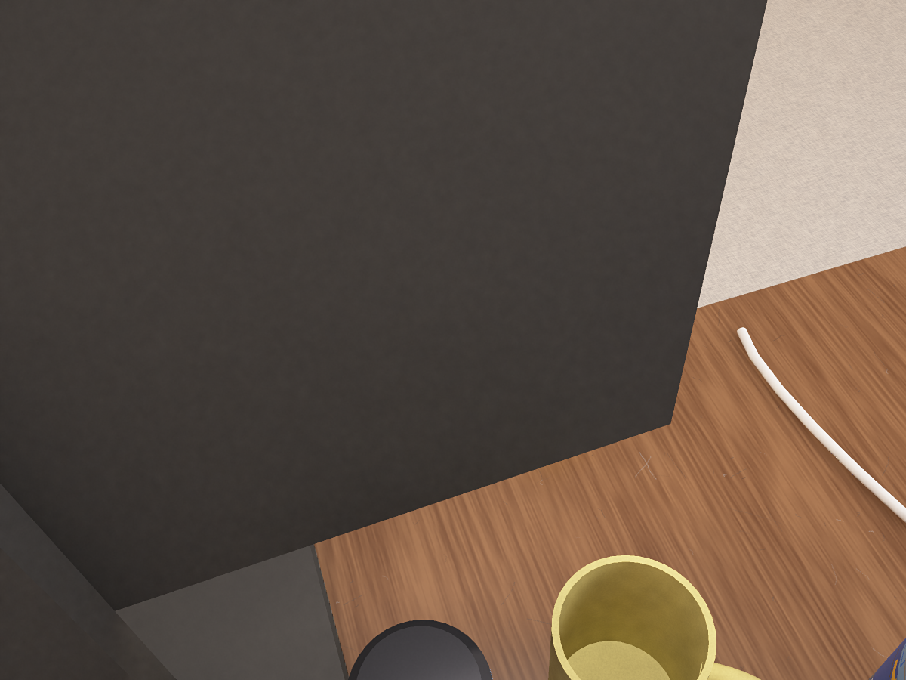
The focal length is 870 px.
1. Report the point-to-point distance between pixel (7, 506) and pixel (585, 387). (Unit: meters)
0.223 metres
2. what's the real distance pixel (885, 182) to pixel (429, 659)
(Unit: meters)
2.013 metres
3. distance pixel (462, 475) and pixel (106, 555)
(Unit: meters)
0.150 metres
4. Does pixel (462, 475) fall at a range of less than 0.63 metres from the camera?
Yes
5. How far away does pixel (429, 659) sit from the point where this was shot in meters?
0.314 metres
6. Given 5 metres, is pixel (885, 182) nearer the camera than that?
Yes
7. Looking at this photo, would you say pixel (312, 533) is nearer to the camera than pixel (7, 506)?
No
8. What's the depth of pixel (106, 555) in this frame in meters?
0.344 metres
